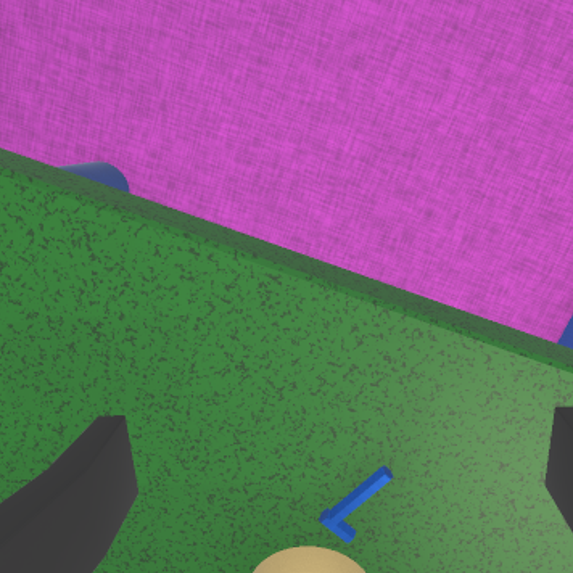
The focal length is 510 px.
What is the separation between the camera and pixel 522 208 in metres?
0.792

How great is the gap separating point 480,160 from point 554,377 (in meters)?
0.670

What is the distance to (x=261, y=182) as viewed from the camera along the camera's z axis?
83.5 centimetres

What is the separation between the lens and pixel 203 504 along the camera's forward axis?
0.220 m

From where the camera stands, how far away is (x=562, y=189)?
77.5 centimetres

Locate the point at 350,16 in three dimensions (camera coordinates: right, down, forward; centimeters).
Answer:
(9.4, -39.0, 74.8)

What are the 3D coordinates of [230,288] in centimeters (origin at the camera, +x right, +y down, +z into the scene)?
(-2.0, 0.1, 19.0)

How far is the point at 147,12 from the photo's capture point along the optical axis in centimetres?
78.4

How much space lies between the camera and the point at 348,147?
80.1cm

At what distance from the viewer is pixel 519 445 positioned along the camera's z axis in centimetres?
19.4

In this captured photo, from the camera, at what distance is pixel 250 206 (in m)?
0.849
